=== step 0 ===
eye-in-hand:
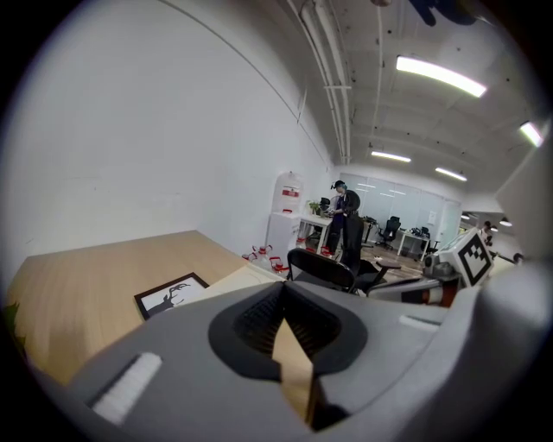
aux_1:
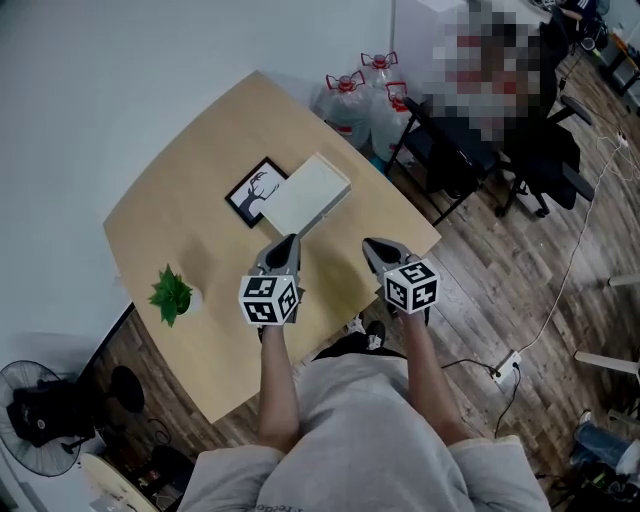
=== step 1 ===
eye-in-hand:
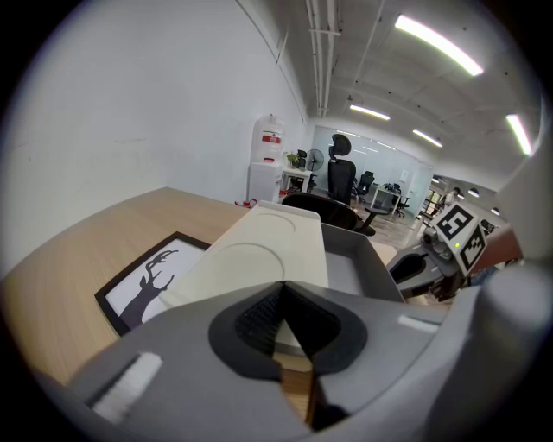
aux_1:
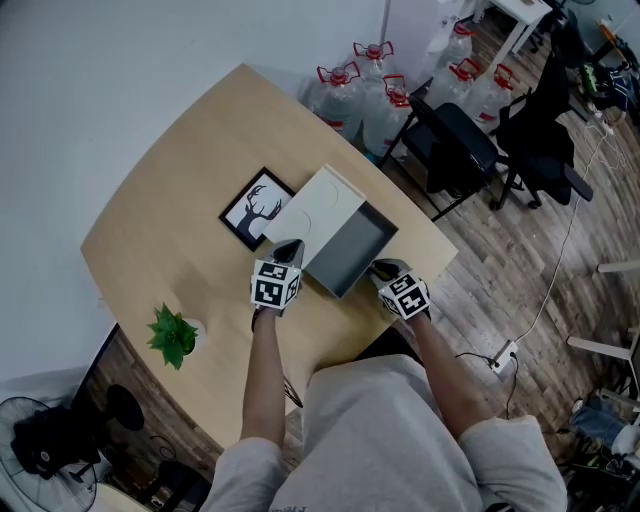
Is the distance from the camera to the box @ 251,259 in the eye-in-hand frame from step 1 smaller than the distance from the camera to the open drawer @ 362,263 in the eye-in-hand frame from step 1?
Yes.
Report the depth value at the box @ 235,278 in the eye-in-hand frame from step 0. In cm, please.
It's about 32 centimeters away.
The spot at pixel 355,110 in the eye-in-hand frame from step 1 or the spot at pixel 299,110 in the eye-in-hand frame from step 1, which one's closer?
Should be the spot at pixel 299,110 in the eye-in-hand frame from step 1.
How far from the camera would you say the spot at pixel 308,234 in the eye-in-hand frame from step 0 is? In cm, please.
That's 318 centimeters.
